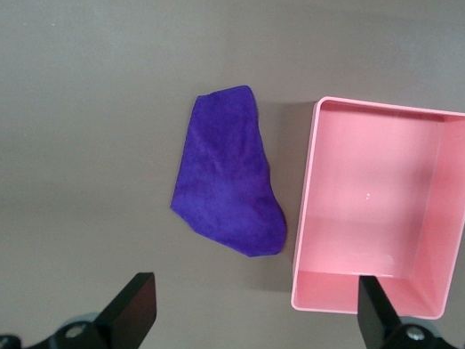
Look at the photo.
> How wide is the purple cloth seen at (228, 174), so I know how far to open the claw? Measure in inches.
6.5 in.
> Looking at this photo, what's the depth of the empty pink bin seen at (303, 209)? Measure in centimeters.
50.3 cm.
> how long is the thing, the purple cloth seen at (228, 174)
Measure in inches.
10.6 in.
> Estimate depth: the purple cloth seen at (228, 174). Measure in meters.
0.565 m.
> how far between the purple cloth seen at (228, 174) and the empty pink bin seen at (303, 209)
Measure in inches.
5.6 in.
